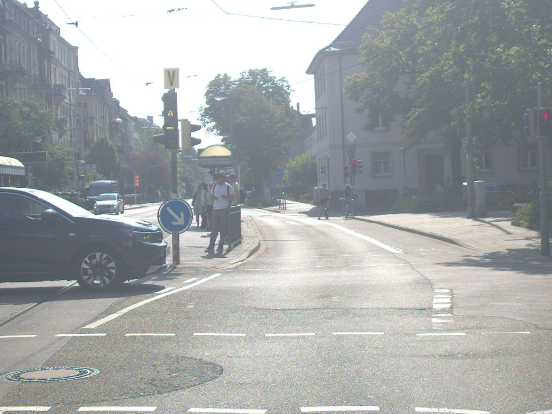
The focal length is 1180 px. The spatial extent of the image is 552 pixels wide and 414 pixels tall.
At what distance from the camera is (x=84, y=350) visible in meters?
10.9

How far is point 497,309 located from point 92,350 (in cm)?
516

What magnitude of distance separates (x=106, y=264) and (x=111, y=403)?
9.09 m

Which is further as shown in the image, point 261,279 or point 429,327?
point 261,279

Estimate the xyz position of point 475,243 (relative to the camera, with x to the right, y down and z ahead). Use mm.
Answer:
(5005, 908, 29611)

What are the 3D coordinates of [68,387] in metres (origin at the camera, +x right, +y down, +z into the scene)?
(-1.55, 1.34, 8.85)

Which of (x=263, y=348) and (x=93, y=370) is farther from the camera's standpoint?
(x=263, y=348)

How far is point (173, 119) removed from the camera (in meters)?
22.4

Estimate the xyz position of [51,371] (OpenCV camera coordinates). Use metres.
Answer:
(-1.83, 1.34, 9.70)

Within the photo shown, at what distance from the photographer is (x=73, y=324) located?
507 inches

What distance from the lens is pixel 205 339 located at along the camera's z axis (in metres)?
11.5

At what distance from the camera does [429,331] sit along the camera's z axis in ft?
39.8

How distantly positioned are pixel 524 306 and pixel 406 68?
188ft

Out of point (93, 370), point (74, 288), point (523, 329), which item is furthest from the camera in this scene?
point (74, 288)

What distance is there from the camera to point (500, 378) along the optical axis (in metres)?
9.17

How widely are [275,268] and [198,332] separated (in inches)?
378

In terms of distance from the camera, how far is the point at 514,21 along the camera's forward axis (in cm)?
2976

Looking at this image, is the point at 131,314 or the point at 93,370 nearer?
the point at 93,370

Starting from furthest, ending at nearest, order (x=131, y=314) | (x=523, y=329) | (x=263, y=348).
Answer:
1. (x=131, y=314)
2. (x=523, y=329)
3. (x=263, y=348)

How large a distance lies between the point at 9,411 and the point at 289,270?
13293 millimetres

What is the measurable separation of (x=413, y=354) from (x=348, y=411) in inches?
106

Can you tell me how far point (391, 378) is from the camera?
9.05 m

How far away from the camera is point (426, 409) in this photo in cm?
812
